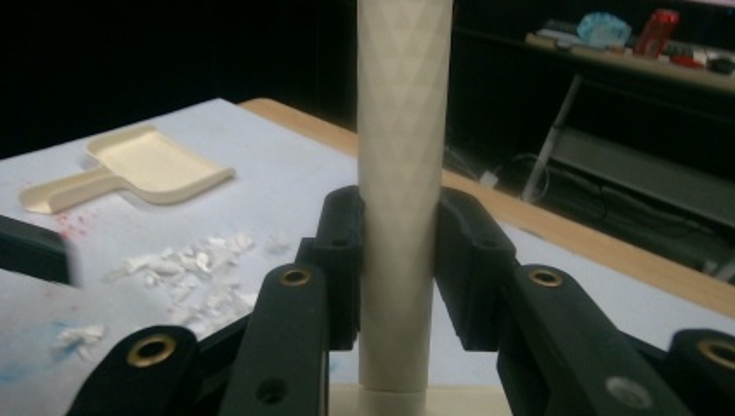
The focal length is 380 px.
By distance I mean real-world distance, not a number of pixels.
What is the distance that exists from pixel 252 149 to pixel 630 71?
3.193ft

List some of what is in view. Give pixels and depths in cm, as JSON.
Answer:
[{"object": "dustpan", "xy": [148, 165], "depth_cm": 46.8}, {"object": "scraps", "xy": [186, 260], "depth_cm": 34.4}]

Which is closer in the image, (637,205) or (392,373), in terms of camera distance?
(392,373)

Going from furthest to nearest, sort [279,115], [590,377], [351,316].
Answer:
[279,115] > [351,316] > [590,377]

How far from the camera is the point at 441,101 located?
8.7cm

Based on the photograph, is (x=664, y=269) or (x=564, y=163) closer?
(x=664, y=269)

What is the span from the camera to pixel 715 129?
1279 millimetres

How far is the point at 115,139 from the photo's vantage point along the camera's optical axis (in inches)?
19.32

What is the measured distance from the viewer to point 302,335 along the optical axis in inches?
2.26

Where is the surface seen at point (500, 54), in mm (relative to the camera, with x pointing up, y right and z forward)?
(683, 595, 1675)

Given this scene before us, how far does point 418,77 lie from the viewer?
8.2cm

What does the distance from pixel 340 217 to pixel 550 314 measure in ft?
0.150

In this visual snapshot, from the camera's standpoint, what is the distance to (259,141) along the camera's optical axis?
55.2 centimetres

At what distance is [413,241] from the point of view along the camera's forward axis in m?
0.092

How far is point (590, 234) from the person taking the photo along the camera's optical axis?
1.574ft

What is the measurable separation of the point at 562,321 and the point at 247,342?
0.162 ft

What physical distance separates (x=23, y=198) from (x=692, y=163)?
1.829 m

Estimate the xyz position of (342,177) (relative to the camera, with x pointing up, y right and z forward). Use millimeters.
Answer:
(39, -32, 495)
